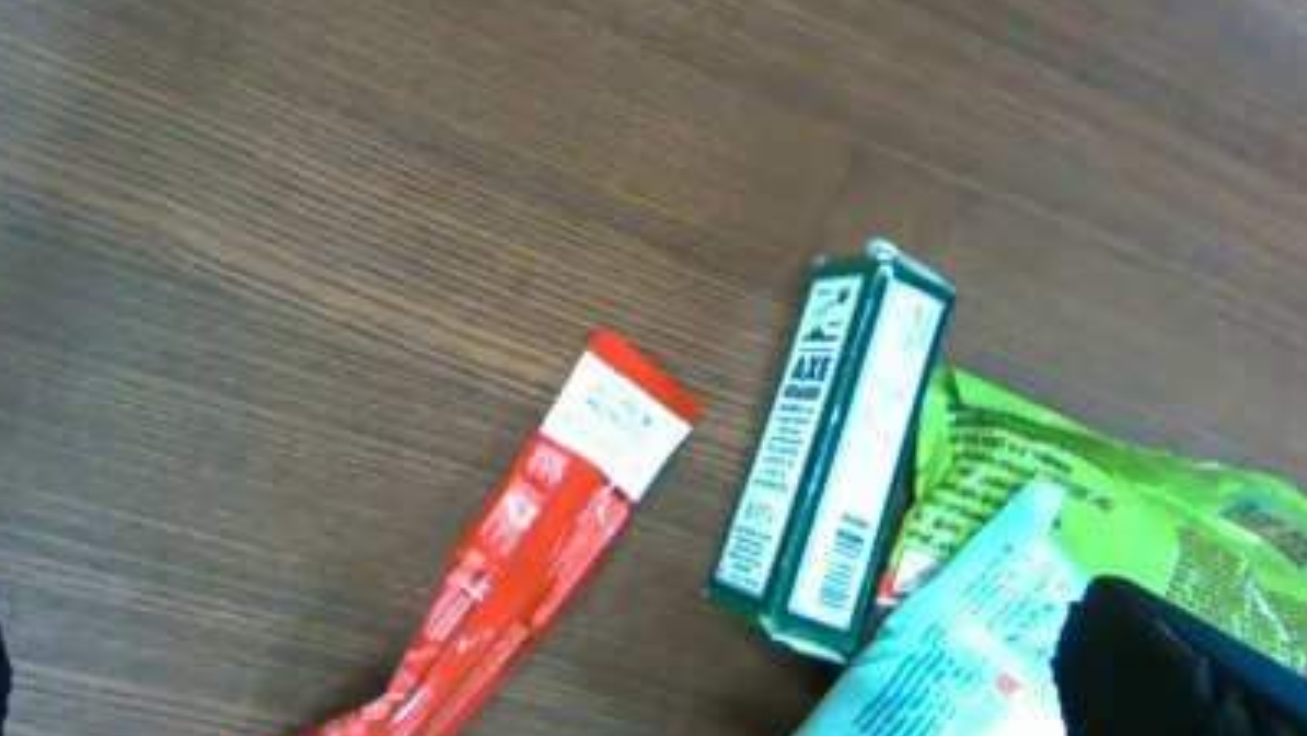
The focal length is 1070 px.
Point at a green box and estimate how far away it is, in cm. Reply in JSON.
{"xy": [832, 471], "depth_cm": 25.2}
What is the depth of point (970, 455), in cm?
26.8
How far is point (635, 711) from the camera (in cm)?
26.9
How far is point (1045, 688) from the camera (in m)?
0.245
